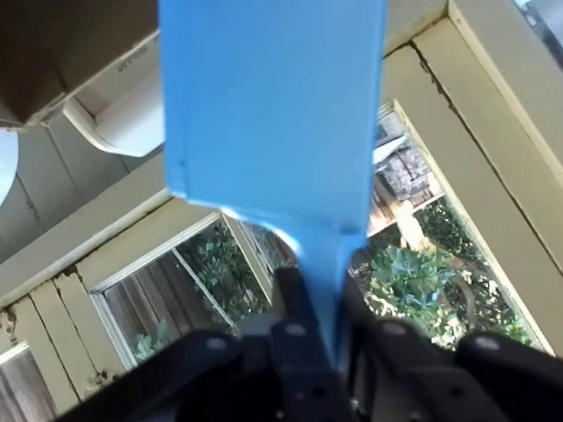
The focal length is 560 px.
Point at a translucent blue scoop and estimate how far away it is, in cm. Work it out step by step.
Pixel: (269, 27)
Opposite edges: (166, 160), (371, 160)
Size in pixels = 371 - 166 = 205 px
True size ≈ 5.4 cm
Distance = focal length × true size / size in pixels = 560 × 5.4 / 205 = 14.8 cm
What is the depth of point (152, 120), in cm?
48.8
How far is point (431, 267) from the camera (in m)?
0.688
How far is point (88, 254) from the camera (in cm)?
82.8
